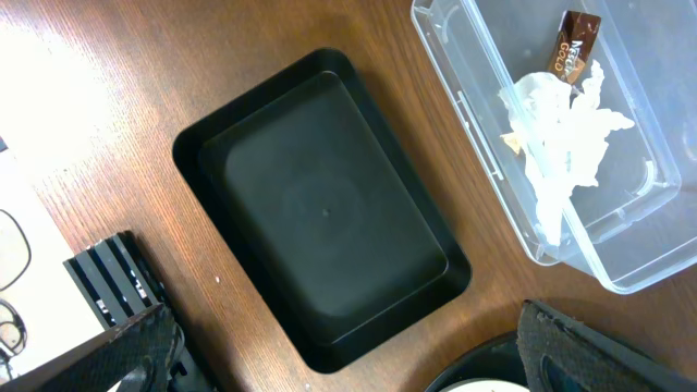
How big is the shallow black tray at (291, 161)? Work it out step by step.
Physical size ≈ 28.4 cm
Opposite edges: (250, 91), (397, 332)
Size in the image = √((397 - 250)² + (332 - 91)²) = 282 px
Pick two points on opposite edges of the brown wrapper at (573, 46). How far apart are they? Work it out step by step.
Physical size ≈ 3.3 cm
Opposite edges: (557, 41), (589, 51)
Size in the image = √((589 - 557)² + (51 - 41)²) = 34 px
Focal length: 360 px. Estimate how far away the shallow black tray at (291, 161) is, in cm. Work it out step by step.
Distance from the camera = focal length × physical size / size in the image = 360 × 28.4 / 282 = 36.3 cm
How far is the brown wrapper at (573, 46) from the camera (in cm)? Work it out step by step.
Distance from the camera = focal length × physical size / size in the image = 360 × 3.3 / 34 = 34.9 cm
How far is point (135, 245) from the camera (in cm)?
35.5
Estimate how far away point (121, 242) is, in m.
0.34
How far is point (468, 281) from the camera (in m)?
0.37
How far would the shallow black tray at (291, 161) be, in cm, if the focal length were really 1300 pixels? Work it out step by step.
Distance from the camera = focal length × physical size / size in the image = 1300 × 28.4 / 282 = 130.9 cm
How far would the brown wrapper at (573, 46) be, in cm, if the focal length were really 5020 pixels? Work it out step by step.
Distance from the camera = focal length × physical size / size in the image = 5020 × 3.3 / 34 = 487.2 cm
